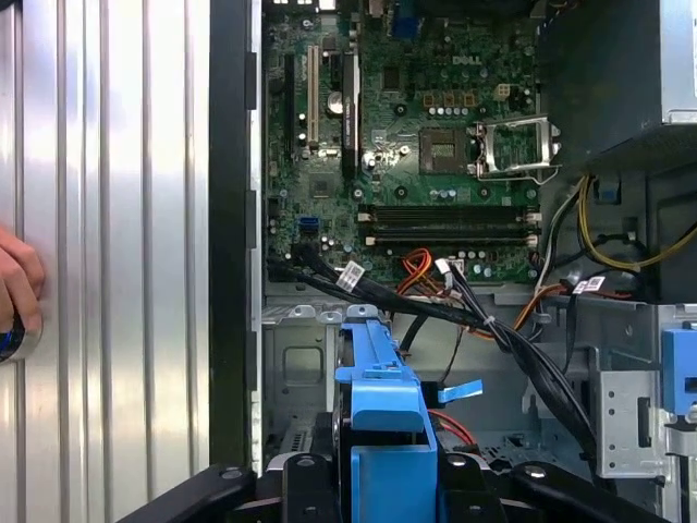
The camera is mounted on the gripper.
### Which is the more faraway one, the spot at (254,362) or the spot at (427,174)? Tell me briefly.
The more distant is the spot at (427,174).

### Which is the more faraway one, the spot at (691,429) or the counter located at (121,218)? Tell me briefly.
The more distant is the counter located at (121,218).

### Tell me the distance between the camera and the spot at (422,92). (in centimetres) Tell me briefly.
That's 38.9 cm.

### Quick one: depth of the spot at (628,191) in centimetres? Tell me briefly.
About 40.0 cm.

